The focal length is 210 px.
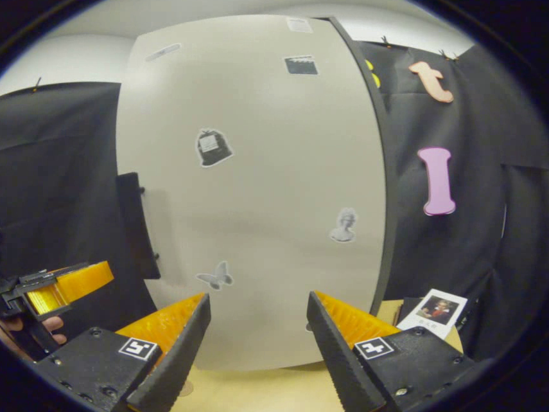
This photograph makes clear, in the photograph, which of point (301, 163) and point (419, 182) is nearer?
point (301, 163)

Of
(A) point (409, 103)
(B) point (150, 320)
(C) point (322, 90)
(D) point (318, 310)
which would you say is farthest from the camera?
(A) point (409, 103)

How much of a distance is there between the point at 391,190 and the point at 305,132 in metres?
0.158

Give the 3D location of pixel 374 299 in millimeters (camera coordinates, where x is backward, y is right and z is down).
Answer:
(-307, 187, 188)

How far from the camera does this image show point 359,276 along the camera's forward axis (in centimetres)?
29.6

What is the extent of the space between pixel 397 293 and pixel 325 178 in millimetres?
782

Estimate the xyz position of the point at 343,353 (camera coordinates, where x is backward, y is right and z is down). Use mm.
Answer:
(-66, 33, 74)

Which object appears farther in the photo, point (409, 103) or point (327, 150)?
point (409, 103)

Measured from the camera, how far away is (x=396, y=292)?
69.9 centimetres

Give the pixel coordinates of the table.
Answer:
(253, 405)

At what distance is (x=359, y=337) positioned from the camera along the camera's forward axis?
7.9 cm

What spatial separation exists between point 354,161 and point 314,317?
23.0 centimetres

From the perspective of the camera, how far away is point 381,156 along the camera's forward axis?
0.267 metres

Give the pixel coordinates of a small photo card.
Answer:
[436, 309]

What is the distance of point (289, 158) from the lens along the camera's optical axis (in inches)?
10.26

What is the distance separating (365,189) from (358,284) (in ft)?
0.571

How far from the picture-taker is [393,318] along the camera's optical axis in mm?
516

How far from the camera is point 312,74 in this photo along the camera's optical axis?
24.5 centimetres

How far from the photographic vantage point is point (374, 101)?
252mm
